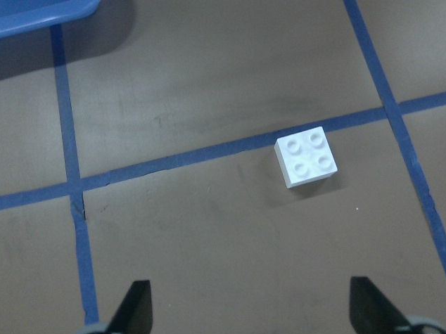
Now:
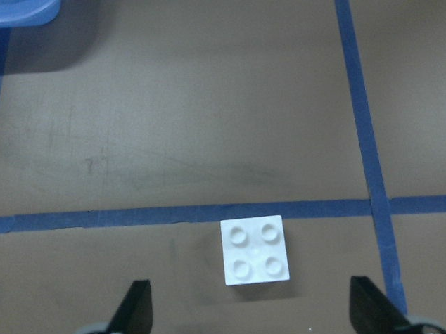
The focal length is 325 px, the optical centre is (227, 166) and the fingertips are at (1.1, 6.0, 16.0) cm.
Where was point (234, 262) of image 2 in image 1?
[295, 166]
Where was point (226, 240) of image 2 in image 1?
[285, 152]
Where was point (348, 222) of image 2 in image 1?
[370, 126]
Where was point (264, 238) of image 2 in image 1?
[313, 144]
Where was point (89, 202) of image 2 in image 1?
[166, 150]
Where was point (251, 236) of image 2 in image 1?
[303, 145]
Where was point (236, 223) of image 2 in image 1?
[290, 137]
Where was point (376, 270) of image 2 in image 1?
[398, 157]
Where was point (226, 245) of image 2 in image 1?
[286, 155]
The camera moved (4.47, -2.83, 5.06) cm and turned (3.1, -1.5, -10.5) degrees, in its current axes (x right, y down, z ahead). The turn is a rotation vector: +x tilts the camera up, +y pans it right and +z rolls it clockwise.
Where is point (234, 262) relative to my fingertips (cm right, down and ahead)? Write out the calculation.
Match in image 1: (295, 166)
Lens distortion: small
Corrected for the turn = (295, 166) rotated by (-3.1, 1.5, 10.5) degrees = (301, 197)
Parallax in x = 301 - 234 = 67 px
Pixels from centre = 301 - 227 = 74 px
Depth = (focal length * move right - pixels from centre * move ahead) / parallax = (325 * 4.47 - 74 * 5.06) / 67 = (1452.75 - 374.44) / 67 = 1078.31 / 67 = 16.1 cm
Right of the camera = (x - centre x) * depth / focal length = (234 - 227) * 16.1 / 325 = 0.3 cm
Down from the camera = (y - centre y) * depth / focal length = (262 - 166) * 16.1 / 325 = 4.8 cm
From the fingertips = (right, down, depth) - fingertips = (0.3, 4.8, 16.1) - (1.1, 6.0, 16.0) = (-0.8, -1.2, 0.1) cm
Would the fingertips close on that exact spot? maybe
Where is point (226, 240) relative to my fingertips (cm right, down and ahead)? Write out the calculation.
Match in image 1: (285, 152)
Lens distortion: small
Corrected for the turn = (285, 152) rotated by (-3.1, 1.5, 10.5) degrees = (294, 181)
Parallax in x = 294 - 226 = 68 px
Pixels from centre = 294 - 227 = 67 px
Depth = (focal length * move right - pixels from centre * move ahead) / parallax = (325 * 4.47 - 67 * 5.06) / 68 = (1452.75 - 339.02) / 68 = 1113.73 / 68 = 16.4 cm
Right of the camera = (x - centre x) * depth / focal length = (226 - 227) * 16.4 / 325 = -0.1 cm
Down from the camera = (y - centre y) * depth / focal length = (240 - 166) * 16.4 / 325 = 3.7 cm
From the fingertips = (right, down, depth) - fingertips = (-0.1, 3.7, 16.4) - (1.1, 6.0, 16.0) = (-1.2, -2.3, 0.4) cm
Would the fingertips close on that exact spot? no
